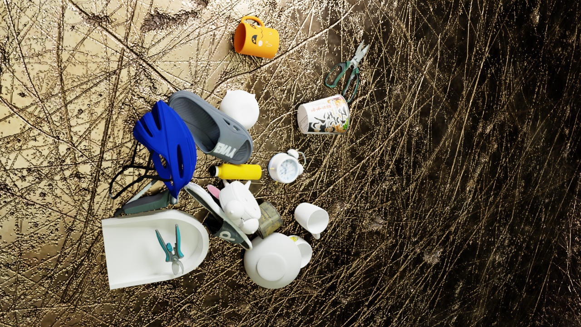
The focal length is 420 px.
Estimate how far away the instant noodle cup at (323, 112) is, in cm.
124.2
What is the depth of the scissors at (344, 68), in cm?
132.1
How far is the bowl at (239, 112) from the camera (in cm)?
113.8
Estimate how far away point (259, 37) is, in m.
1.064
